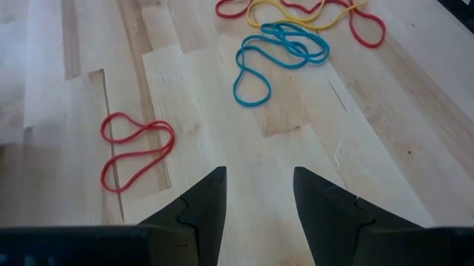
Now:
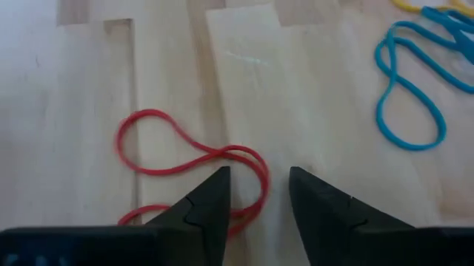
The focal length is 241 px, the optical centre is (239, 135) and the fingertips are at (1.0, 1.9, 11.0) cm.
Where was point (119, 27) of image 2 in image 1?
[97, 75]
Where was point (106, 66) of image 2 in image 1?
[92, 97]
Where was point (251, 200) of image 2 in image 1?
[166, 144]
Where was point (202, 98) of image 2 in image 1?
[141, 102]
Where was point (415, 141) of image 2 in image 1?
[255, 100]
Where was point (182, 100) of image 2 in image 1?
[131, 105]
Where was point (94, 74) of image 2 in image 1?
[87, 102]
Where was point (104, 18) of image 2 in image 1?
[88, 71]
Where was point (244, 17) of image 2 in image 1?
[163, 53]
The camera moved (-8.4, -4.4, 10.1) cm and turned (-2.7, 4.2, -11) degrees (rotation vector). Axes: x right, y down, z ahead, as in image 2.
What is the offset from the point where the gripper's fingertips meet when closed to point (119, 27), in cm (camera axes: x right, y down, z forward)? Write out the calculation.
Same point in image 1: (97, 75)
Lens distortion: small
Corrected for the turn = (97, 75) rotated by (2.7, -4.2, 11) degrees = (86, 30)
Parallax in x = 86 - 119 = -33 px
Pixels from centre = 86 - 239 = -153 px
Depth = (focal length * move right - pixels from centre * move ahead) / parallax = (241 * (-8.4) - (-153) * 10.1) / (-33) = (-2024.4 - (-1545.3)) / (-33) = -479.1 / (-33) = 14.5 cm
Right of the camera = (x - centre x) * depth / focal length = (119 - 239) * 14.5 / 241 = -7.2 cm
Down from the camera = (y - centre y) * depth / focal length = (27 - 135) * 14.5 / 241 = -6.5 cm
From the fingertips = (right, down, depth) - fingertips = (-7.2, -6.5, 14.5) - (1.0, 1.9, 11.0) = (-8.2, -8.4, 3.5) cm
Between the fingers? no
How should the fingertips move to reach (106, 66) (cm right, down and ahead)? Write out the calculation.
Same point in image 1: (92, 97)
Lens distortion: small
Corrected for the turn = (92, 97) rotated by (2.7, -4.2, 11) degrees = (77, 52)
Parallax in x = 77 - 106 = -29 px
Pixels from centre = 77 - 239 = -162 px
Depth = (focal length * move right - pixels from centre * move ahead) / parallax = (241 * (-8.4) - (-162) * 10.1) / (-29) = (-2024.4 - (-1636.2)) / (-29) = -388.2 / (-29) = 13.4 cm
Right of the camera = (x - centre x) * depth / focal length = (106 - 239) * 13.4 / 241 = -7.4 cm
Down from the camera = (y - centre y) * depth / focal length = (66 - 135) * 13.4 / 241 = -3.8 cm
From the fingertips = (right, down, depth) - fingertips = (-7.4, -3.8, 13.4) - (1.0, 1.9, 11.0) = (-8.4, -5.7, 2.4) cm
Between the fingers? no
